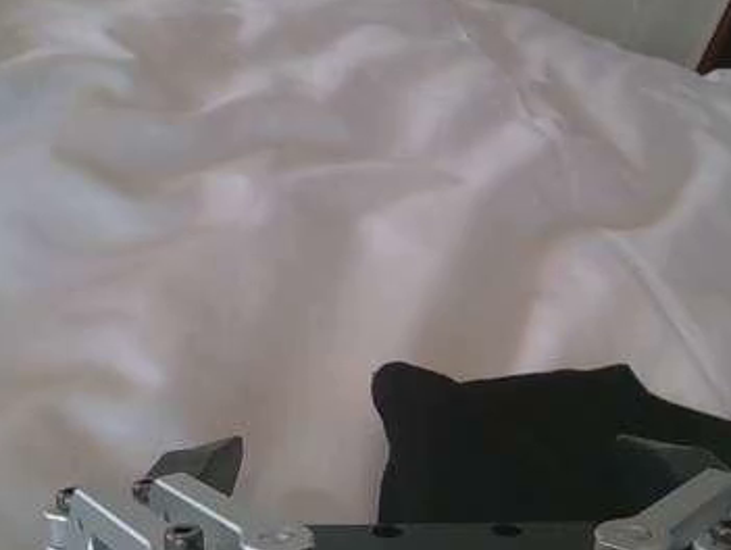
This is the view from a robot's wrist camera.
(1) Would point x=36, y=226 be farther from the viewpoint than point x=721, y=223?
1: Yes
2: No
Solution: 2
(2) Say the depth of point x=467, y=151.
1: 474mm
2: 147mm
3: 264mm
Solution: 1
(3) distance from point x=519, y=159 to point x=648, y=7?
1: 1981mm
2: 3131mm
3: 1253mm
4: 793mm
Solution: 2
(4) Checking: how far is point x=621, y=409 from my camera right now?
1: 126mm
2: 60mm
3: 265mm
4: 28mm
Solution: 3
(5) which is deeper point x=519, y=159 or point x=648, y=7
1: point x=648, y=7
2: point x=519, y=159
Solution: 1
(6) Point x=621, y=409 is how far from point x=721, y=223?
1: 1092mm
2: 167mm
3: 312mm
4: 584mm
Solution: 3
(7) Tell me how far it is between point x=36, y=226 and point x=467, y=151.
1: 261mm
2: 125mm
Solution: 1
